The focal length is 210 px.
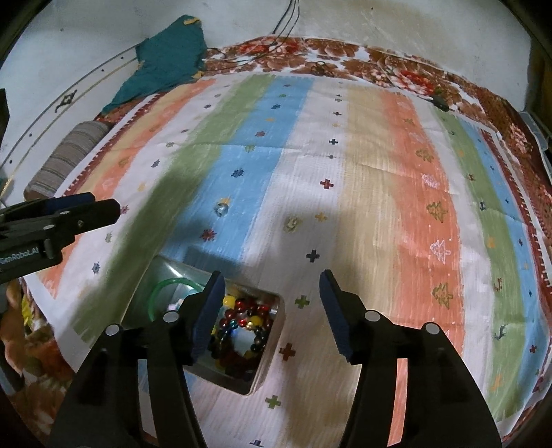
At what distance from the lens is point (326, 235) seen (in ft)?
0.86

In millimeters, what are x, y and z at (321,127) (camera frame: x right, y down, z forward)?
(91, -193, 382)

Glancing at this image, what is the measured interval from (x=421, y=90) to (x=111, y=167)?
97.1 centimetres

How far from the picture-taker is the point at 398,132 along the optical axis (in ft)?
1.21

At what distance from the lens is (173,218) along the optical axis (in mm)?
294

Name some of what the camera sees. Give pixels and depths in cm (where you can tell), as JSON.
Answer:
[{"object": "striped cloth", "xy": [372, 214], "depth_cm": 27.1}, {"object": "green bangle", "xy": [168, 286]}, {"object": "striped roll", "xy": [68, 155]}, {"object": "tray", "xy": [272, 348]}, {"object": "multicolour bead bracelet", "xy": [241, 327]}]

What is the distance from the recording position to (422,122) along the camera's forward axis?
0.40 meters

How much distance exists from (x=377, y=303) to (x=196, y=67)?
38.53 inches

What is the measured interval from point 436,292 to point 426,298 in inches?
0.73

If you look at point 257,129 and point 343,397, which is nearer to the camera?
point 343,397

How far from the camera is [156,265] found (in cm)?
19.7

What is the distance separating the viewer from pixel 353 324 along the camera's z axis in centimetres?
7.4

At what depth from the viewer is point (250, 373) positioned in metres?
0.18

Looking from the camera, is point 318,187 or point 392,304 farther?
point 318,187

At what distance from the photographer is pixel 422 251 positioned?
0.778ft

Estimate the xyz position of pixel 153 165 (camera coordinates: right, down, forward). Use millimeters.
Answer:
(-248, -121, 367)

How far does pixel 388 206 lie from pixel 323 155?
0.448ft

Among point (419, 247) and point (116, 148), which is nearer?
point (419, 247)
